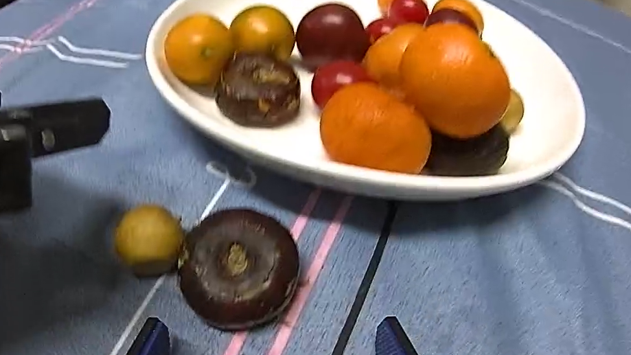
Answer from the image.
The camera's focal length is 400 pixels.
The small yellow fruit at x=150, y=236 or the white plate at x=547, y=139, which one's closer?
the small yellow fruit

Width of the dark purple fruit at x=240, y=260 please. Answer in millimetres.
40 mm

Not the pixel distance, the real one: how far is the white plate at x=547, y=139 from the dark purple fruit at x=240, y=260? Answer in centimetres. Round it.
16 cm

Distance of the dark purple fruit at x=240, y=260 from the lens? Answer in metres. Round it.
0.13 m

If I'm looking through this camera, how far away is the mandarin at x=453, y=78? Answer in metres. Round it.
0.12 m

